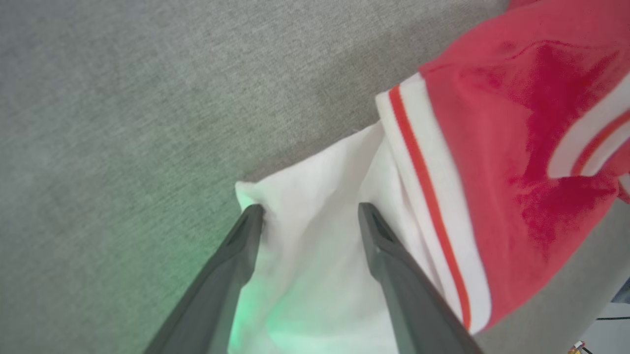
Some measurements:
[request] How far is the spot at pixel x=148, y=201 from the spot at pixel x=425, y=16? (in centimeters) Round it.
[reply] 19 centimetres
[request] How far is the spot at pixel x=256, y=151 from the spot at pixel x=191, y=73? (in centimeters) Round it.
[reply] 5 centimetres
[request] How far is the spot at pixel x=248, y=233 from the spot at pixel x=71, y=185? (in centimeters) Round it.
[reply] 10 centimetres
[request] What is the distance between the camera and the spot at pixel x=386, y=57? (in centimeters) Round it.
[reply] 14 centimetres
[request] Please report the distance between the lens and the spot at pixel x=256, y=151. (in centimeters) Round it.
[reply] 13 centimetres
